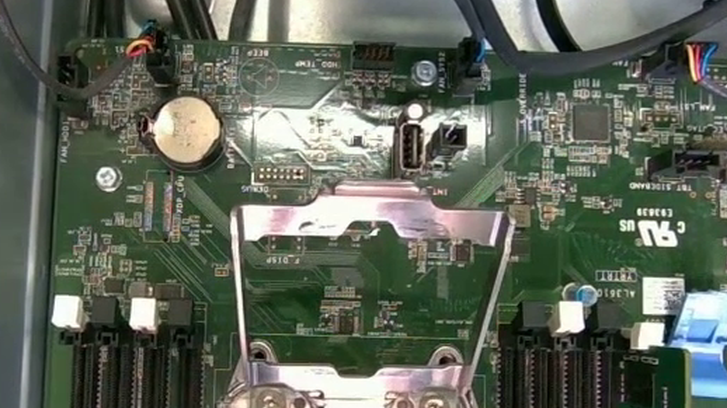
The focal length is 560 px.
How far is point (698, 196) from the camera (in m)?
0.169
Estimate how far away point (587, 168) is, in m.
0.169
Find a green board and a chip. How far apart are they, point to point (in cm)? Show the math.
Green board: pixel (364, 300), depth ≈ 16.6 cm
Chip: pixel (588, 115), depth ≈ 16.9 cm
Offset across the image ≈ 8.9 cm
Depth offset = 16.9 − 16.6 = 0.3 cm
Distance = √(offset across the image² + depth offset²) = √(8.9² + 0.3²) = 8.9 cm
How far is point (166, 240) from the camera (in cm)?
16.6
